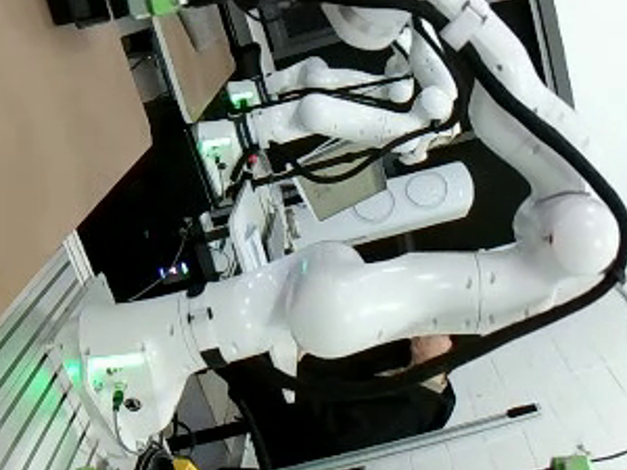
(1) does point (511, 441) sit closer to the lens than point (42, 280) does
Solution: No
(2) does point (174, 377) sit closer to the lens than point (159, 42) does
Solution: Yes
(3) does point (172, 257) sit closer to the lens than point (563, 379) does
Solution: Yes
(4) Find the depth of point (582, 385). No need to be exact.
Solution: 3.8 m
